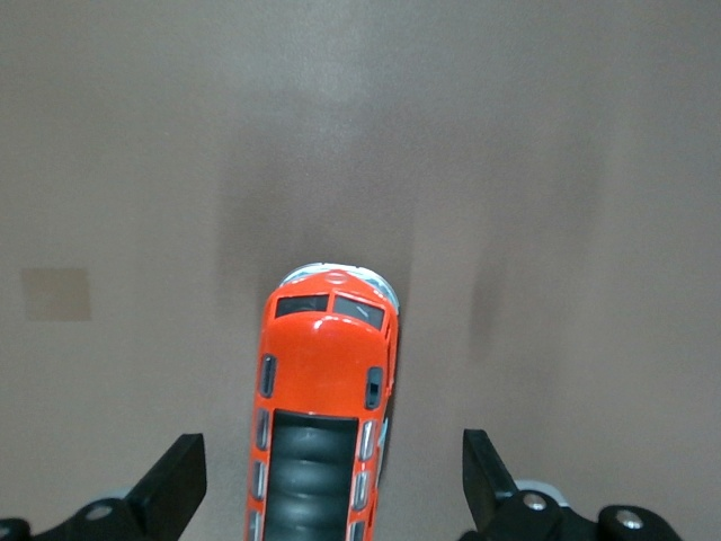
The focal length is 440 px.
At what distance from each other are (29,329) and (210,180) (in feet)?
0.34

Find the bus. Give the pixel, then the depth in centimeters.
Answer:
(325, 411), 14.0 centimeters

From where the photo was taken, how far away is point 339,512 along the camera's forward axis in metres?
0.14

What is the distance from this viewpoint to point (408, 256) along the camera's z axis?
181mm

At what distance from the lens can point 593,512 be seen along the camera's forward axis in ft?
0.64

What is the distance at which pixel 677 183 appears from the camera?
6.94 inches

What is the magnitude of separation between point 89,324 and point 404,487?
15.5cm

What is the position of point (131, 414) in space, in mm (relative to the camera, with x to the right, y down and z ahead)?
(-102, 61, 191)

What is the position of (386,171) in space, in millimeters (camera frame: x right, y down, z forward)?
(9, -42, 177)

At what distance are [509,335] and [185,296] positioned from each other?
138 millimetres

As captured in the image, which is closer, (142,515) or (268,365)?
(142,515)

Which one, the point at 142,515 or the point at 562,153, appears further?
the point at 562,153

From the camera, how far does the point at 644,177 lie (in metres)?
0.18

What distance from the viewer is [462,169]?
0.580ft

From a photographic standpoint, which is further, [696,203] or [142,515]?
[696,203]

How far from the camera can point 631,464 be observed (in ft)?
0.63

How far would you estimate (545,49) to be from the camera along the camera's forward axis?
0.17 m

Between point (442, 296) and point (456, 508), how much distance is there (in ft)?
0.32
